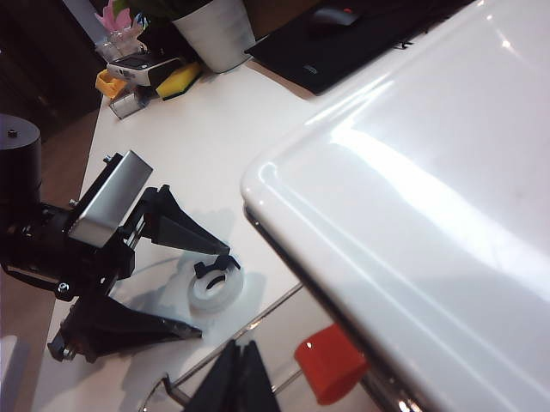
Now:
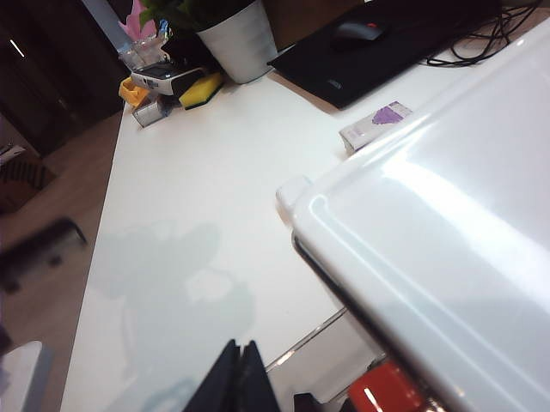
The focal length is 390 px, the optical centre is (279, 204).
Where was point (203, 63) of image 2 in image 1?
[180, 52]
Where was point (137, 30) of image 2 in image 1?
[112, 20]
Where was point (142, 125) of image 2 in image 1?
[119, 117]
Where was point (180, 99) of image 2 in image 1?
[158, 89]
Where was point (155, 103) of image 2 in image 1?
[132, 94]
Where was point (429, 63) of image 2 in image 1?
[404, 46]
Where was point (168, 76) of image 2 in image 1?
[144, 67]
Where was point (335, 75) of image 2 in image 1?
[312, 60]
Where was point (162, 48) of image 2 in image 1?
[138, 38]
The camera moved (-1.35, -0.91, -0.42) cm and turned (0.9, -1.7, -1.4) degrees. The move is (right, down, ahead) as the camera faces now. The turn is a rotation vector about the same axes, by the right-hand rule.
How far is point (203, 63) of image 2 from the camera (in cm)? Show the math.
Match in image 1: (180, 52)
Lens distortion: small
Without the rotation = (180, 52) rotated by (-0.9, 1.7, 1.4) degrees = (196, 58)
Disparity in x = 196 - 203 = -7 px, too small to triangulate
Estimated depth ≈ 99.7 cm
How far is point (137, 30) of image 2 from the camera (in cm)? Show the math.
Match in image 1: (112, 20)
Lens distortion: small
Without the rotation = (112, 20) rotated by (-0.9, 1.7, 1.4) degrees = (131, 26)
Disparity in x = 131 - 137 = -6 px, too small to triangulate
Estimated depth ≈ 156.6 cm
